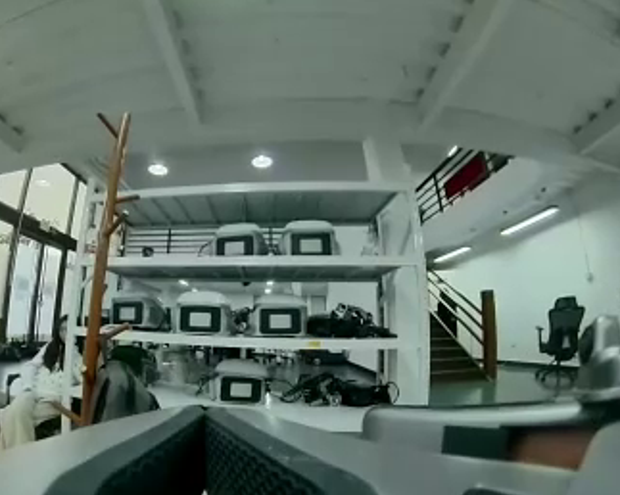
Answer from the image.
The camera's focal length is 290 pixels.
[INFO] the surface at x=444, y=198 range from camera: 581 centimeters
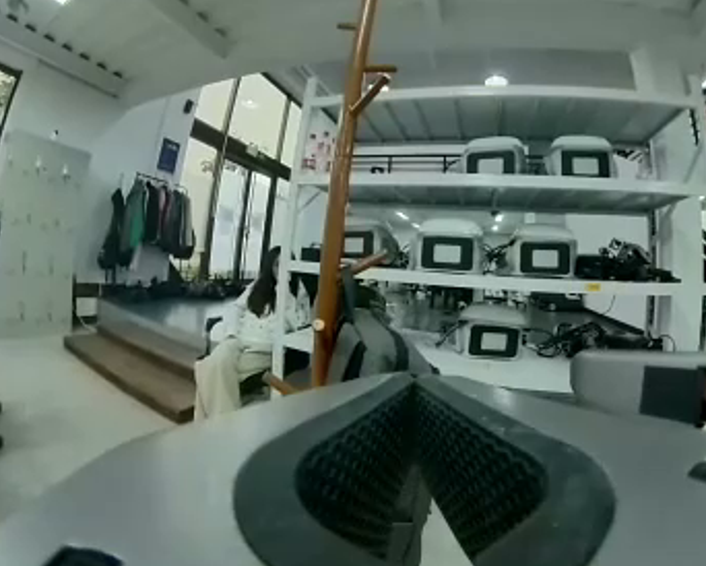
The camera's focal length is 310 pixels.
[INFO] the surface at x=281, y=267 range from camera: 149 centimeters
